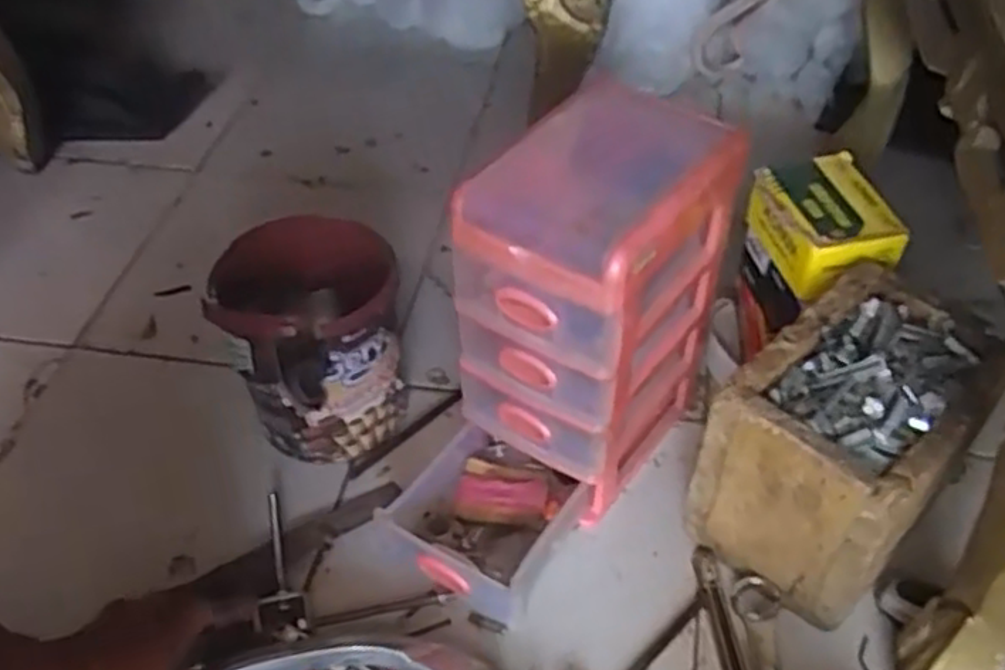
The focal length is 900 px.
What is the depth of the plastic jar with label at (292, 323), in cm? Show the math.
Opposite edges: (309, 214), (309, 463)
True size ≈ 20.6 cm
Size in pixels = 463 − 214 = 249 px
Distance from the camera = focal length × true size / size in pixels = 900 × 20.6 / 249 = 74.5 cm
